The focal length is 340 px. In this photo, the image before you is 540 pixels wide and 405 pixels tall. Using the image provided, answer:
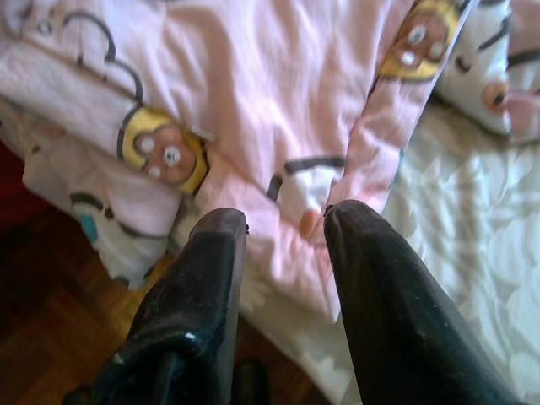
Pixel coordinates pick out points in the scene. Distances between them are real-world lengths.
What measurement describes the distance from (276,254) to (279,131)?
97 mm

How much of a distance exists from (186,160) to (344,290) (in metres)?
0.21

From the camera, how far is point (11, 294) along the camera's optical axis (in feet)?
2.59

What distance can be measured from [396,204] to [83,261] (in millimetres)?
756

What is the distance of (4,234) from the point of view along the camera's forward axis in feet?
2.66

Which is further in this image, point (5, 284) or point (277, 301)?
point (5, 284)

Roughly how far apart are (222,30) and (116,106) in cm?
9.8

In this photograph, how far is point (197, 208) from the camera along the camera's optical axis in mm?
296

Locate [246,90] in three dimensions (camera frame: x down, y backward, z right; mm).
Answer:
(-83, -260, -17)

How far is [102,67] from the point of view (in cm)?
23.8

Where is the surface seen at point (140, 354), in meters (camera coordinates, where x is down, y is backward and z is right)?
(0.028, -0.060, -0.023)

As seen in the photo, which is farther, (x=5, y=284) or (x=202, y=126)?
(x=5, y=284)

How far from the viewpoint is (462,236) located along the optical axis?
291mm

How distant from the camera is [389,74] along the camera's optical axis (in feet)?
0.93

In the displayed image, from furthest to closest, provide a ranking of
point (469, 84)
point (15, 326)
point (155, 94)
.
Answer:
point (15, 326), point (469, 84), point (155, 94)

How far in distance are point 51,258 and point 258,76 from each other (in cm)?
77.5

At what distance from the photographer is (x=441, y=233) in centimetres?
29.1

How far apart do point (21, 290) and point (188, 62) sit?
2.652 feet

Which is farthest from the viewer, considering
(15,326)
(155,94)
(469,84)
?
(15,326)

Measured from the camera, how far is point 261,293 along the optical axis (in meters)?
0.30

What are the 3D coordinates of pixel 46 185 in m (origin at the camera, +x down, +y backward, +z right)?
(-0.013, -0.318, -0.209)

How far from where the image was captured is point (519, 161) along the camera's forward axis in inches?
12.20
